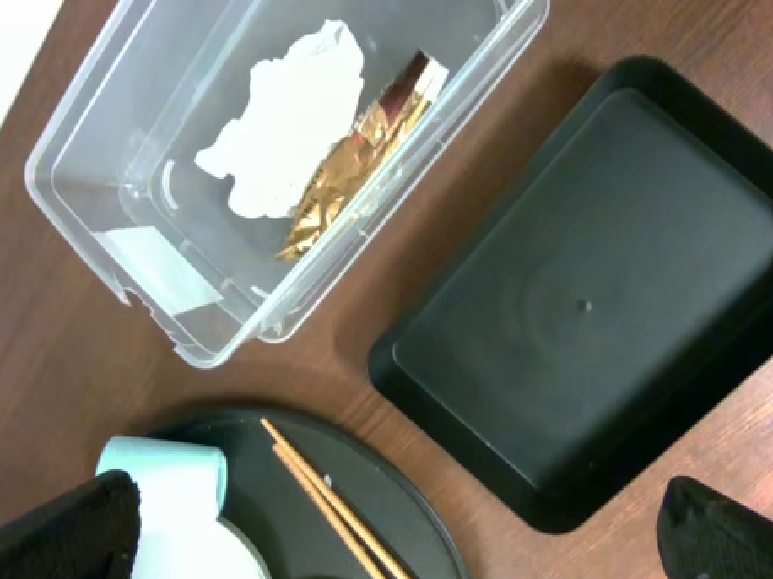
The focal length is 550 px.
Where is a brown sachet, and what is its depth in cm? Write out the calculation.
Location: (387, 124)
Opposite edges: (285, 240), (437, 64)
Size in pixels = √((437 - 285)² + (240 - 64)²) = 233 px
Physical size ≈ 15.7 cm
Distance from the camera = focal length · physical size / size in pixels = 550 · 15.7 / 233 = 37.1 cm
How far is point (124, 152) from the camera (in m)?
0.41
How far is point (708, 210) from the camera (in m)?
0.36
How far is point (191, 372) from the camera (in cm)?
47.3
